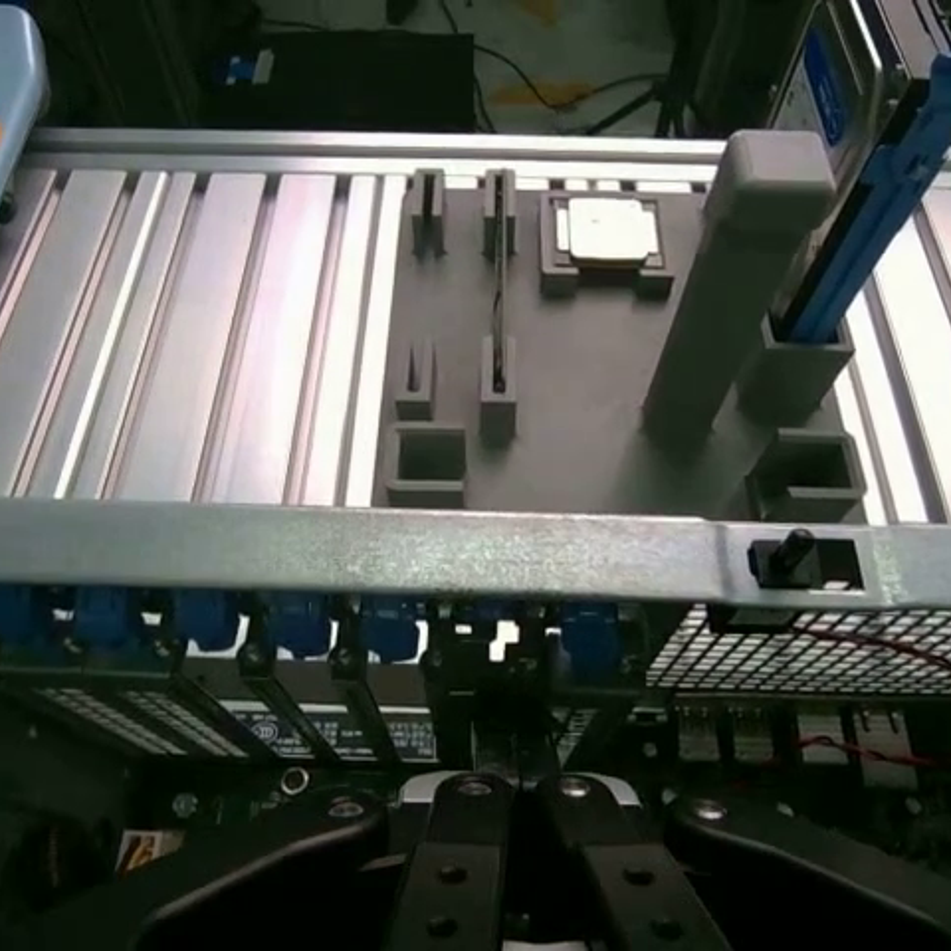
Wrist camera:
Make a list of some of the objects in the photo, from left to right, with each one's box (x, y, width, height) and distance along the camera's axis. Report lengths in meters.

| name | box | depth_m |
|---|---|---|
| blue plastic bracket | [73, 586, 70, 66] | 0.163 |
| blue plastic bracket | [172, 590, 68, 62] | 0.163 |
| blue plastic bracket | [265, 594, 66, 64] | 0.161 |
| blue plastic bracket | [361, 596, 59, 68] | 0.163 |
| blue plastic bracket | [456, 598, 55, 26] | 0.169 |
| blue plastic bracket | [561, 602, 61, 78] | 0.161 |

